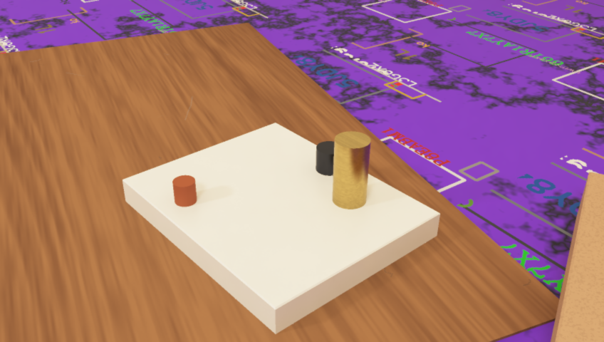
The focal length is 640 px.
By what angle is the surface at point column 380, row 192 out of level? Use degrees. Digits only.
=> 0
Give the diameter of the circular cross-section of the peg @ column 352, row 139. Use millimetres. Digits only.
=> 14
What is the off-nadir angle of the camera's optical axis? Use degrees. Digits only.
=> 59
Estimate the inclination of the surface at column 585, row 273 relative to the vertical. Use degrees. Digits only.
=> 90
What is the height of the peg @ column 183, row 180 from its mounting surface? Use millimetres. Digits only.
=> 10
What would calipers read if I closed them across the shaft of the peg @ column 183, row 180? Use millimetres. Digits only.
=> 9
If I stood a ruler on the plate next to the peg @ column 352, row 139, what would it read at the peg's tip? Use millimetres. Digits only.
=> 29
